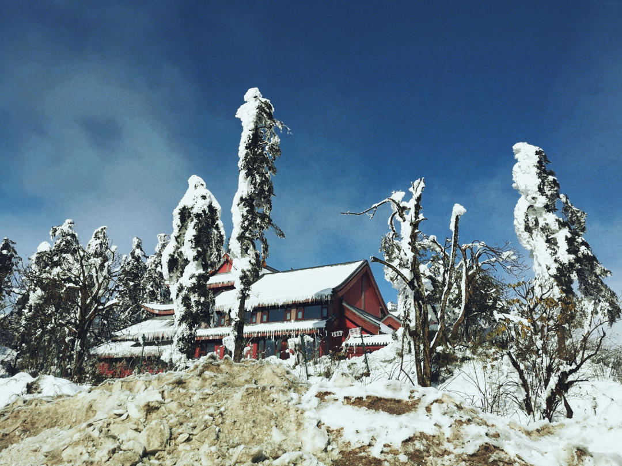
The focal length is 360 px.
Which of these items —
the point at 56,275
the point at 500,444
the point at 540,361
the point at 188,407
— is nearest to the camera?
the point at 500,444

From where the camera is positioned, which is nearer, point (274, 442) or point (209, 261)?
point (274, 442)

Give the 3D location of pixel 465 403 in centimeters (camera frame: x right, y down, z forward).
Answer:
(222, 246, 522)

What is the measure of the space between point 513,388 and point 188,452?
28.4 feet

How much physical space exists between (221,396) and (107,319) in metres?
15.1

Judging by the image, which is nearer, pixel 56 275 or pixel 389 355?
pixel 389 355

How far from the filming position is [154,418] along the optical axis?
498 cm

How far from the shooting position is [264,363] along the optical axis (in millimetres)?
7477

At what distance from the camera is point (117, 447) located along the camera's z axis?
4359mm

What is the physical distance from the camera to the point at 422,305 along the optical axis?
309 inches

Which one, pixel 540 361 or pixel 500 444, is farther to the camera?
pixel 540 361

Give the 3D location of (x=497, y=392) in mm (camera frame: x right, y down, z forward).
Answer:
(3906, 3340, 7559)

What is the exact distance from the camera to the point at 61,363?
612 inches

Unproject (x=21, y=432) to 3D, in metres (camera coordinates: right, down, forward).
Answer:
(-4.53, 3.13, 5.65)

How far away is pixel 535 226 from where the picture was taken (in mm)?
19438

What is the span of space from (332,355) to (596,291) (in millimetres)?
14733

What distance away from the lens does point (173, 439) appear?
458cm

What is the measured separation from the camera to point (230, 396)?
5.54m

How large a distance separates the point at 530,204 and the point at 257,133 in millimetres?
15076

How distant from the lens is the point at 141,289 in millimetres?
41125

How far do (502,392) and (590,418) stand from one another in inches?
148

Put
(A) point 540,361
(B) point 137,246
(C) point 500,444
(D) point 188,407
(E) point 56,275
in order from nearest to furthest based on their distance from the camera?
(C) point 500,444 < (D) point 188,407 < (A) point 540,361 < (E) point 56,275 < (B) point 137,246

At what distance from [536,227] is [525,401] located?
15.4 m
